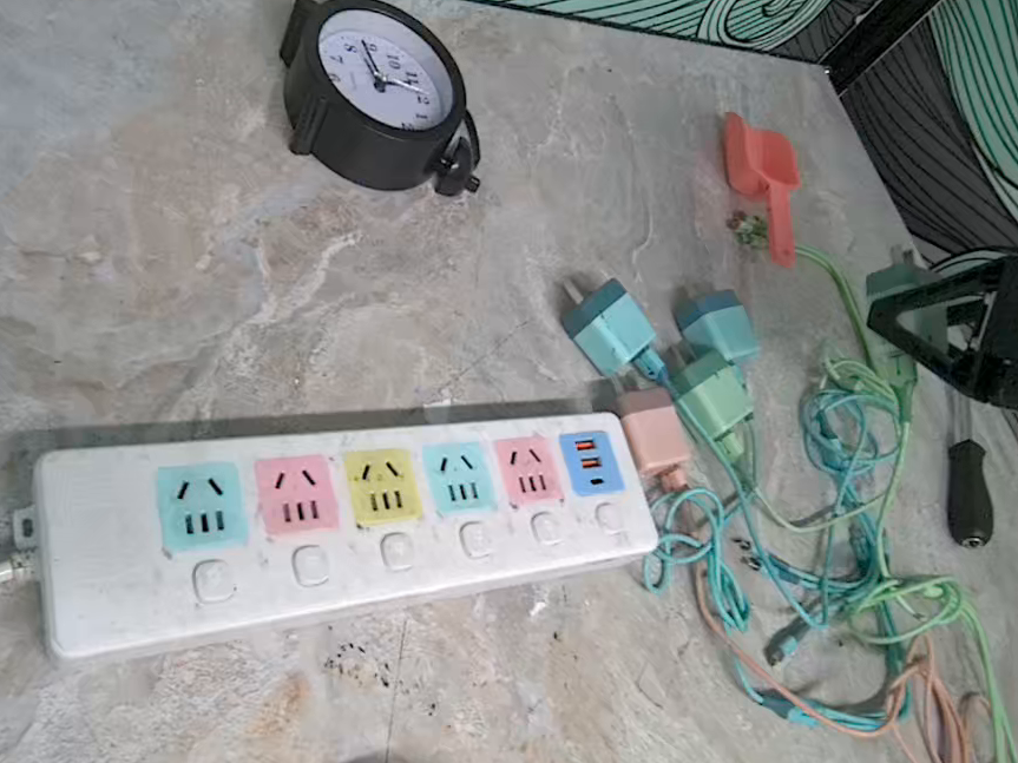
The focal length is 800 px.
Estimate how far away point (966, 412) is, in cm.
65.5
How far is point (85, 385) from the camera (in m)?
0.362
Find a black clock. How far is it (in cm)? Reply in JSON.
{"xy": [375, 91], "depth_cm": 47.2}
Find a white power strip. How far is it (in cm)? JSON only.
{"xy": [218, 538], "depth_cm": 33.0}
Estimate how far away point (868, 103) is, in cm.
83.5
